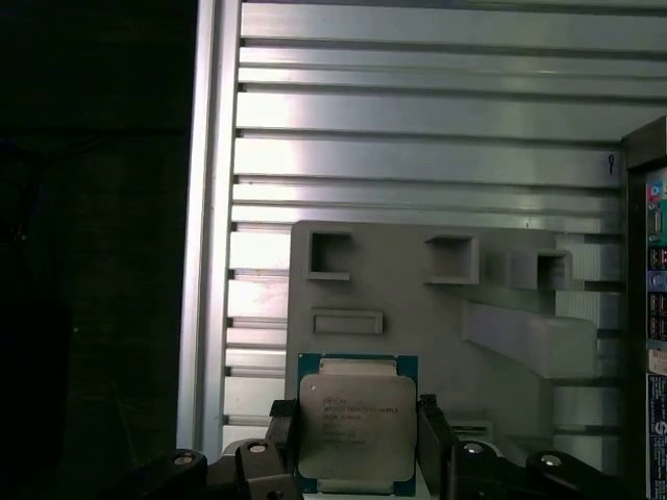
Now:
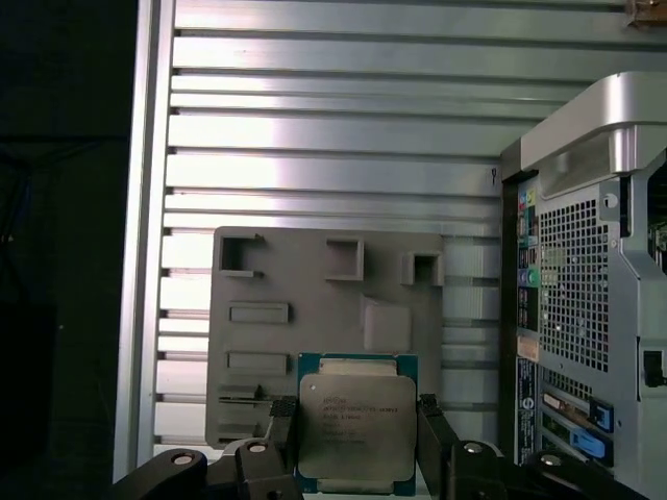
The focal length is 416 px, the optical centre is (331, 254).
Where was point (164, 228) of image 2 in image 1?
[231, 223]
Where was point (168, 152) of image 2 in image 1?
[235, 135]
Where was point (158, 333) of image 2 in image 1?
[226, 345]
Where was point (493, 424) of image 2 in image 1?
[615, 450]
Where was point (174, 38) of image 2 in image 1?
[242, 3]
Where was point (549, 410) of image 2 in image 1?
out of view
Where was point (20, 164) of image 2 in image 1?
[34, 158]
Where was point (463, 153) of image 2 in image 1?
[575, 138]
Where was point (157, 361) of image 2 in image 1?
[225, 378]
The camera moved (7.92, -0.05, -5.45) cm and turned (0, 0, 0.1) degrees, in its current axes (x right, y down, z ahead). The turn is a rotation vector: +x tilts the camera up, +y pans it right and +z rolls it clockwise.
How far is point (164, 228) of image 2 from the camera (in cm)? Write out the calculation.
Same point in image 1: (231, 223)
Lens distortion: small
With the camera's turn undone = (231, 223) rotated by (0, 0, -0.1) degrees = (231, 223)
Shift in x = 231 - 164 = 67 px
Pixels from centre = 231 - 331 = -100 px
Depth = (focal length · move right - pixels from centre · move ahead) / shift = (416 · 7.92 - (-100) · (-5.45)) / 67 = (3294.72 - 545) / 67 = 2749.72 / 67 = 41.0 cm
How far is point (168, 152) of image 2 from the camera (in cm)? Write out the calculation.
Same point in image 1: (235, 135)
Lens distortion: small
With the camera's turn undone = (235, 135) rotated by (0, 0, -0.1) degrees = (235, 135)
Shift in x = 235 - 168 = 67 px
Pixels from centre = 235 - 331 = -96 px
Depth = (focal length · move right - pixels from centre · move ahead) / shift = (416 · 7.92 - (-96) · (-5.45)) / 67 = (3294.72 - 523.2) / 67 = 2771.52 / 67 = 41.4 cm
